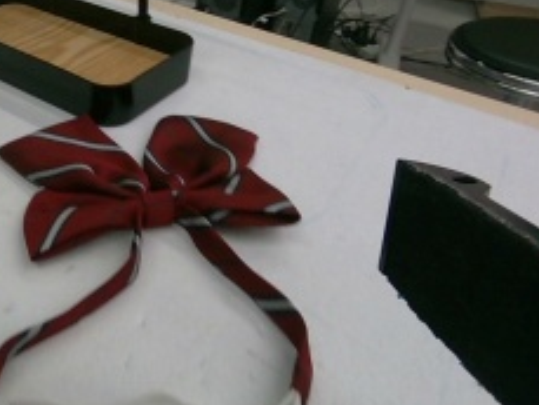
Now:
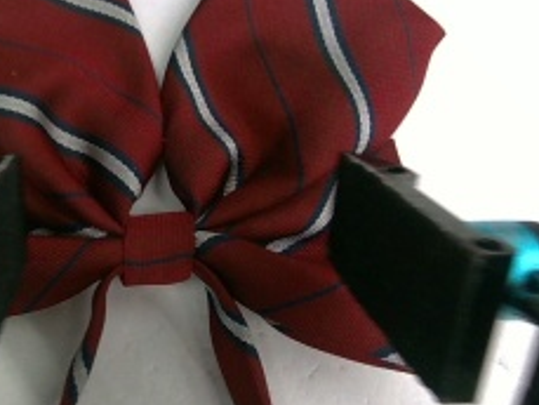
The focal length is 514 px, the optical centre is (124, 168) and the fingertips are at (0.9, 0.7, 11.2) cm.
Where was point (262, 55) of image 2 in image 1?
[181, 148]
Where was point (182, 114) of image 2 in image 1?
[153, 170]
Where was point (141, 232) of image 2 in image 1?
[149, 196]
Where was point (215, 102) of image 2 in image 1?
[165, 165]
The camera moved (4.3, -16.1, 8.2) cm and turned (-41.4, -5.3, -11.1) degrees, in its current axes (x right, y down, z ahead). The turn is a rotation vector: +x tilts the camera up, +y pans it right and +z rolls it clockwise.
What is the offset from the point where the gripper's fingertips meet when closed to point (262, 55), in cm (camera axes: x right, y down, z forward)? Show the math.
Match in image 1: (181, 148)
Lens distortion: small
Corrected for the turn = (181, 148) rotated by (41.4, 5.3, 11.1) degrees = (313, -299)
Parallax in y = -299 - 55 = -354 px
Pixels from centre = -299 - 168 = -467 px
Depth = (focal length * move down - pixels from centre * move ahead) / parallax = (514 * (-16.1) - (-467) * 8.2) / (-354) = (-8275.4 - (-3829.4)) / (-354) = -4446 / (-354) = 12.6 cm
Right of the camera = (x - centre x) * depth / focal length = (262 - 124) * 12.6 / 514 = 3.4 cm
Down from the camera = (y - centre y) * depth / focal length = (55 - 168) * 12.6 / 514 = -2.8 cm
Offset = (right, down, depth) - fingertips = (3.4, -2.8, 12.6) - (0.9, 0.7, 11.2) = (2.5, -3.5, 1.4) cm
Between the fingers? no
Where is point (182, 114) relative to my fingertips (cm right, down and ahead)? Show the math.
Match in image 1: (153, 170)
Lens distortion: small
Corrected for the turn = (153, 170) rotated by (41.4, 5.3, 11.1) degrees = (265, -267)
Parallax in y = -267 - 114 = -381 px
Pixels from centre = -267 - 168 = -435 px
Depth = (focal length * move down - pixels from centre * move ahead) / parallax = (514 * (-16.1) - (-435) * 8.2) / (-381) = (-8275.4 - (-3567)) / (-381) = -4708.4 / (-381) = 12.4 cm
Right of the camera = (x - centre x) * depth / focal length = (182 - 124) * 12.4 / 514 = 1.4 cm
Down from the camera = (y - centre y) * depth / focal length = (114 - 168) * 12.4 / 514 = -1.3 cm
Offset = (right, down, depth) - fingertips = (1.4, -1.3, 12.4) - (0.9, 0.7, 11.2) = (0.5, -2.0, 1.2) cm
Between the fingers? no
